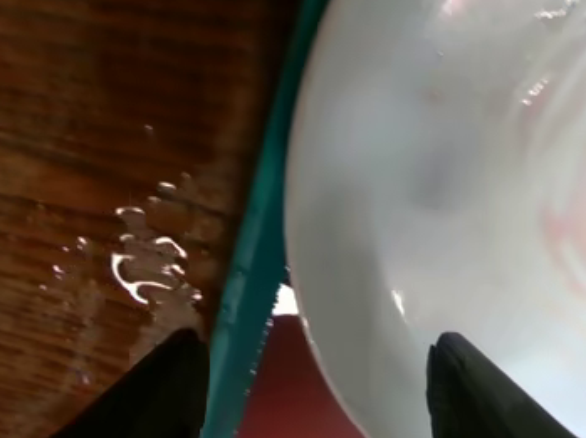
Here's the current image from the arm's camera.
**In this wrist-cam shot, is the plate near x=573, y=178 right of the fingers? Write 1 for yes and 0 for no.**
1

**Along the line the hand is pointing, how far ahead of the fingertips does the plate lie in cm? Use a full sentence.**
Projected onto the approach axis, the distance from the fingertips to the plate comes to 2.6cm.

**in gripper frame, up/down to the plate in cm? Use a full sentence.**
Seen from the wrist camera, the plate sits off the gripper axis vertically, at 2.2cm up.

